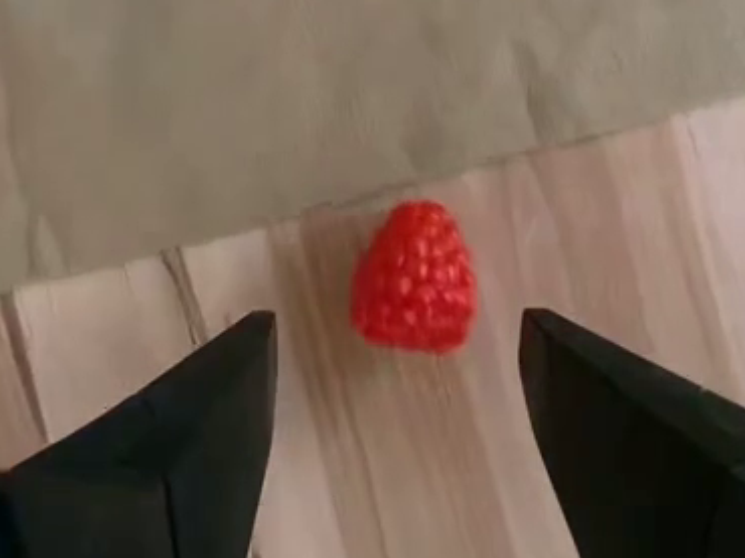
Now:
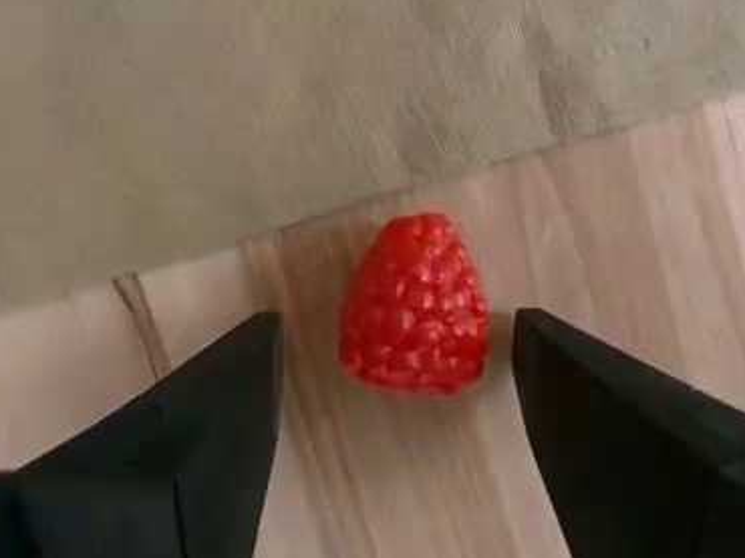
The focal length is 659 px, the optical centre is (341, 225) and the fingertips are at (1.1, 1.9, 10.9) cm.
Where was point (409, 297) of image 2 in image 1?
[407, 267]
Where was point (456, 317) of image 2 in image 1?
[446, 285]
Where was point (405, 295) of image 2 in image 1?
[405, 266]
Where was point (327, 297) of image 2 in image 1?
[340, 268]
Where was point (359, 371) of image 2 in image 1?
[365, 329]
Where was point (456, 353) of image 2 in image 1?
[445, 314]
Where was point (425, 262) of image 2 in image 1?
[423, 241]
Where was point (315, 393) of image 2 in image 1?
[327, 353]
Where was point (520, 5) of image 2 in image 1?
[511, 28]
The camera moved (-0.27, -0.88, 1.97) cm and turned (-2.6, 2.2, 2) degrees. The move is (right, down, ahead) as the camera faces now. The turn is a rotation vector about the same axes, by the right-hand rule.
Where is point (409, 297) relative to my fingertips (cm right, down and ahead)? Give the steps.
In image 1: (407, 267)
Lens distortion: small
Corrected for the turn = (407, 267) rotated by (2.6, -2.2, -2) degrees = (382, 235)
Parallax in y = 235 - 297 = -62 px
Pixels from centre = 235 - 225 = 10 px
Depth = (focal length * move down - pixels from centre * move ahead) / parallax = (659 * (-0.88) - 10 * 1.97) / (-62) = (-579.92 - 19.7) / (-62) = -599.62 / (-62) = 9.7 cm
Right of the camera = (x - centre x) * depth / focal length = (409 - 341) * 9.7 / 659 = 1.0 cm
Down from the camera = (y - centre y) * depth / focal length = (297 - 225) * 9.7 / 659 = 1.1 cm
Offset = (right, down, depth) - fingertips = (1.0, 1.1, 9.7) - (1.1, 1.9, 10.9) = (-0.1, -0.8, -1.2) cm
Between the fingers? maybe
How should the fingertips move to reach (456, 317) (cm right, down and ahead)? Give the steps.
In image 1: (446, 285)
Lens distortion: small
Corrected for the turn = (446, 285) rotated by (2.6, -2.2, -2) degrees = (421, 251)
Parallax in y = 251 - 317 = -66 px
Pixels from centre = 251 - 225 = 26 px
Depth = (focal length * move down - pixels from centre * move ahead) / parallax = (659 * (-0.88) - 26 * 1.97) / (-66) = (-579.92 - 51.22) / (-66) = -631.14 / (-66) = 9.6 cm
Right of the camera = (x - centre x) * depth / focal length = (456 - 341) * 9.6 / 659 = 1.7 cm
Down from the camera = (y - centre y) * depth / focal length = (317 - 225) * 9.6 / 659 = 1.3 cm
Offset = (right, down, depth) - fingertips = (1.7, 1.3, 9.6) - (1.1, 1.9, 10.9) = (0.6, -0.6, -1.3) cm
Between the fingers? yes
